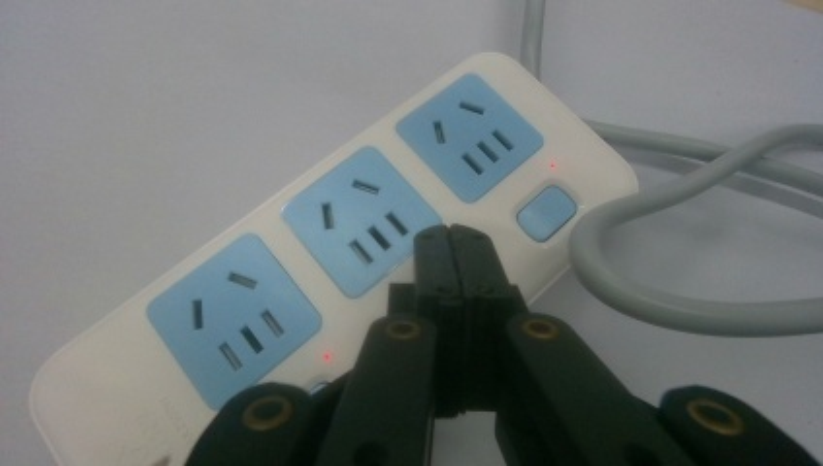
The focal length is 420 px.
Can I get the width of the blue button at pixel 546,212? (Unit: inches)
0.4 in or so.
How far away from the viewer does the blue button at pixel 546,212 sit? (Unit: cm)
12.0 cm.
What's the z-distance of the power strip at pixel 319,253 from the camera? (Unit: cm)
I'd estimate 11.3 cm.
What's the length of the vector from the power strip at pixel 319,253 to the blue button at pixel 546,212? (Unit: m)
About 0.064 m.
